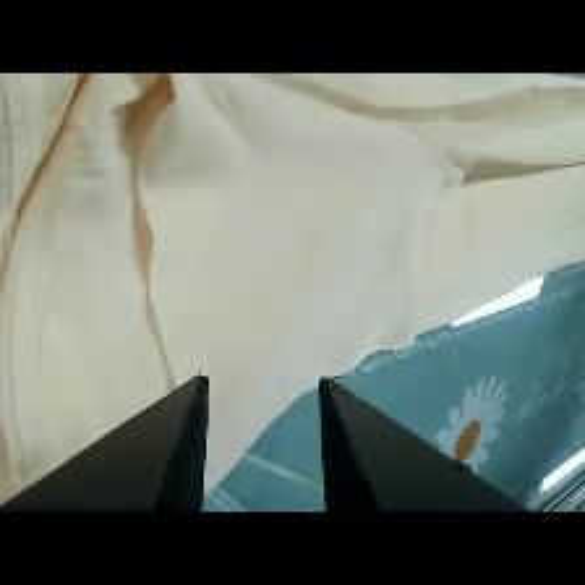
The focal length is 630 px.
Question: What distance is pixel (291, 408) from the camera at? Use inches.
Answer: 13.3 in, roughly.

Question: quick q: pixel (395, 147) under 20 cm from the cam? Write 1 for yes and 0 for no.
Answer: 0

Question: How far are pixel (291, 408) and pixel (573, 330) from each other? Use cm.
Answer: Around 38.6 cm, point to point.

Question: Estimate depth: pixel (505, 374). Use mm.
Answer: Maybe 526 mm.

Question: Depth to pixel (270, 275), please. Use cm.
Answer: Roughly 29.3 cm.

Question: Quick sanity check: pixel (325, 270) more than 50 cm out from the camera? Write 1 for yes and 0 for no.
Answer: 0

